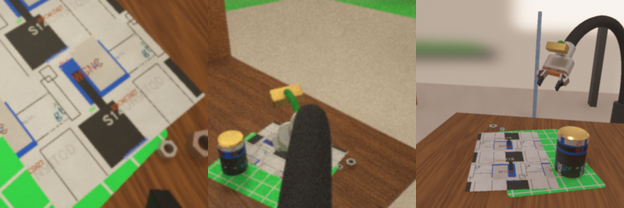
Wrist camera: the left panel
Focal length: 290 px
Depth reading at the nut at (169, 146)? [cm] Digits only.

32.6

The nut at (169, 146) and the spot at pixel (104, 122): distance? [cm] Digits only.

7.1

Which has more distance from the camera: the spot at pixel (144, 15) or the spot at pixel (91, 159)?

spot at pixel (144, 15)

How far from the camera would you say the spot at pixel (74, 202) is? [cm] Digits only.

27.8

Could you tell me how far apart the spot at pixel (74, 202) and the spot at pixel (197, 205) really are? [cm] Digits only.

12.4

how far away is the spot at pixel (144, 15) from the spot at pixel (153, 83)
[cm] Digits only.

9.1

What's the camera's distance to the spot at pixel (197, 205)? [cm] Digits only.

31.9

the spot at pixel (134, 152) further than 52 centimeters from cam
Answer yes or no.

No.

